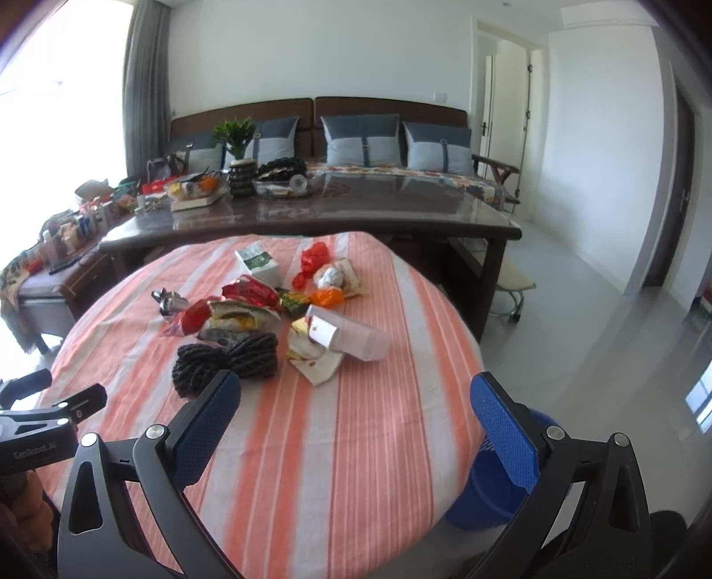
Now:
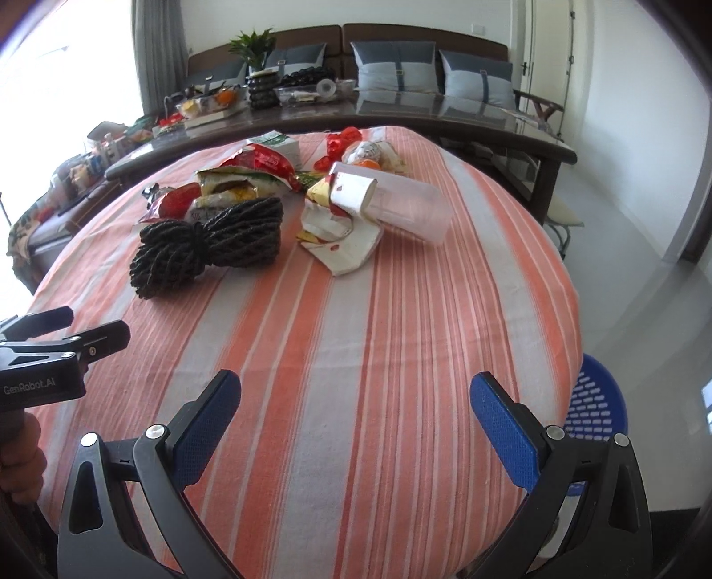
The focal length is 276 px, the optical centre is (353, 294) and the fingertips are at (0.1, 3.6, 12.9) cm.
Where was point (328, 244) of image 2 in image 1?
[308, 361]
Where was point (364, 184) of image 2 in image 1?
[331, 331]
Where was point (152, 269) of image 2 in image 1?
[192, 380]
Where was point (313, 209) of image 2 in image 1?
[295, 335]
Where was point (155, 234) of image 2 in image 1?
[191, 355]
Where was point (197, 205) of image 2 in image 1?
[211, 327]
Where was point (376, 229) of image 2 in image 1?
[339, 353]
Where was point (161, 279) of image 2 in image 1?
[198, 387]
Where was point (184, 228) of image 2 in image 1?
[211, 353]
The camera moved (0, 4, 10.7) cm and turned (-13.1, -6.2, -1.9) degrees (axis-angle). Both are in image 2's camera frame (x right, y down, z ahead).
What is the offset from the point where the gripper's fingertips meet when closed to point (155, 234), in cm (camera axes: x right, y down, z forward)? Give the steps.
Match in image 1: (191, 355)
Lens distortion: too large to triangulate
Depth ≈ 15.1 cm
Right of the camera ≈ -13.6 cm
Down from the camera ≈ -4.1 cm
From the fingertips = (right, down, depth) - fingertips = (-13.6, -4.1, 15.1) - (0.1, 3.6, 12.9) = (-13.7, -7.7, 2.2) cm
Between the fingers? no
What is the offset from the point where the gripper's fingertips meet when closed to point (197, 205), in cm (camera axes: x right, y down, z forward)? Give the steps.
Match in image 1: (211, 327)
Lens distortion: too large to triangulate
Depth ≈ 19.9 cm
Right of the camera ≈ -13.3 cm
Down from the camera ≈ -7.6 cm
From the fingertips = (right, down, depth) - fingertips = (-13.3, -7.6, 19.9) - (0.1, 3.6, 12.9) = (-13.4, -11.2, 7.0) cm
Between the fingers? no
